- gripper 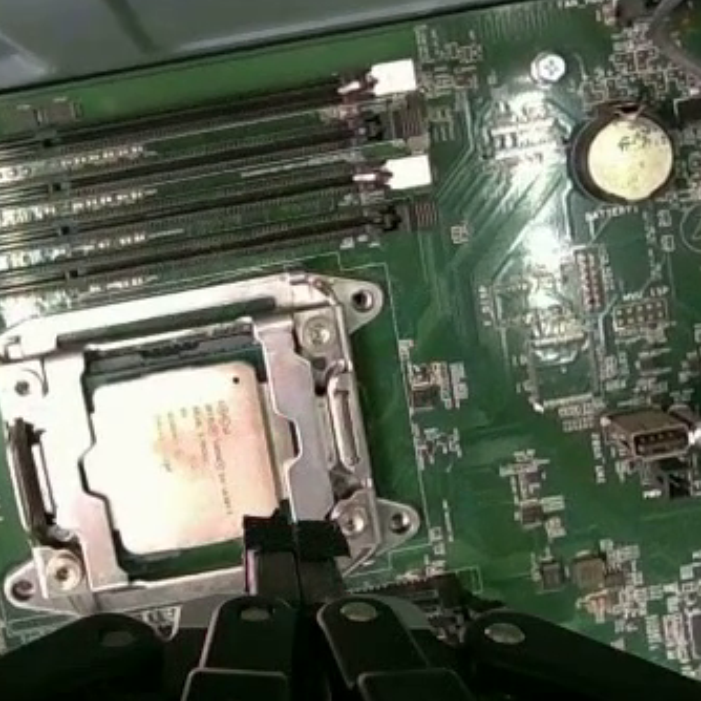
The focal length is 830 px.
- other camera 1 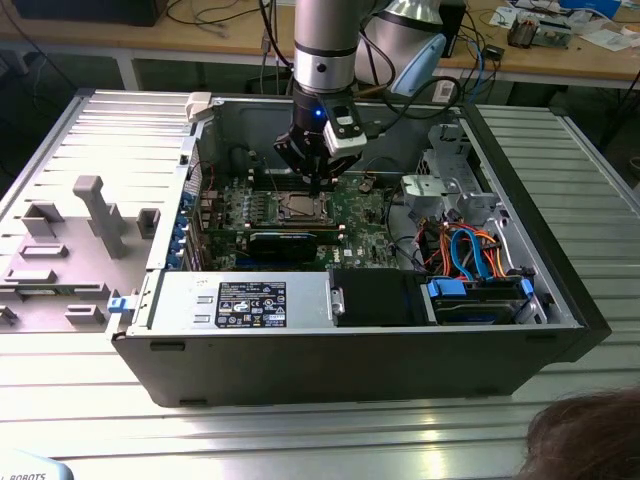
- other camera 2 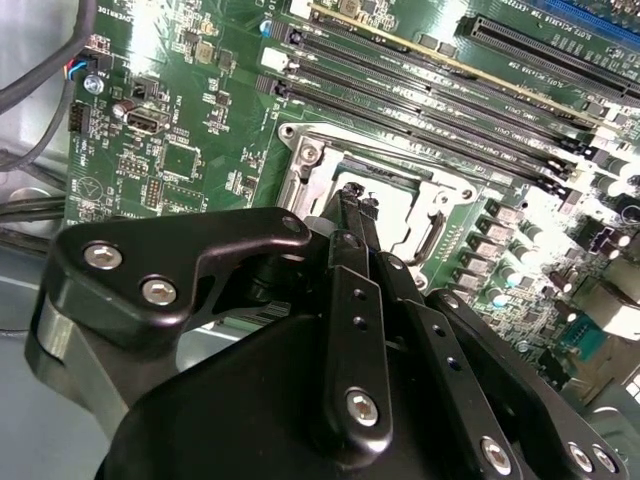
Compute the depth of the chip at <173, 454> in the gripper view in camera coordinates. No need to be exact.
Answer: 19 cm or so.
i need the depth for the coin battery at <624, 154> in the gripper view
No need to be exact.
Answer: The depth is 19 cm.
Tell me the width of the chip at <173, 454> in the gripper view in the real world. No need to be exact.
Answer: 4 cm or so.
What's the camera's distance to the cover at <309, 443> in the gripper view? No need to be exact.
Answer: About 19 cm from the camera.
